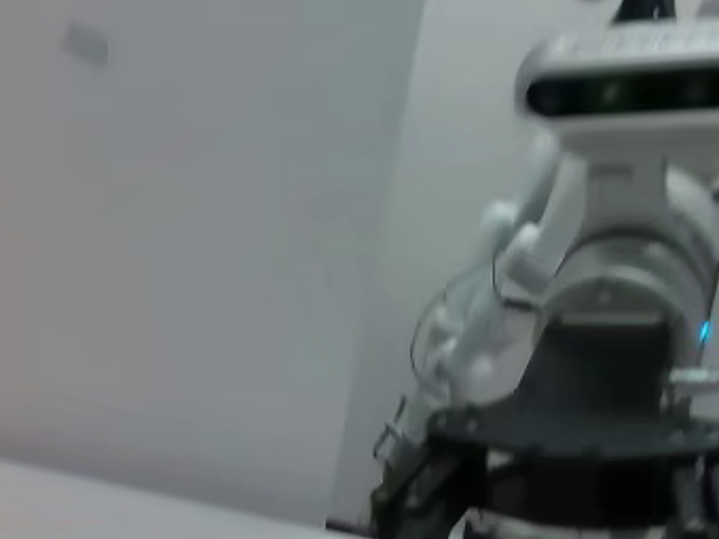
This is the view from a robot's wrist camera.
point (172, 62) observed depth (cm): 79.7
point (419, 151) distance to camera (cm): 253.2
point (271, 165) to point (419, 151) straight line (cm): 174.0
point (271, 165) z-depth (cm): 80.9
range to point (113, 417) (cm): 81.9
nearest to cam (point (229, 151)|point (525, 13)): point (229, 151)
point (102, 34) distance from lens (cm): 79.2
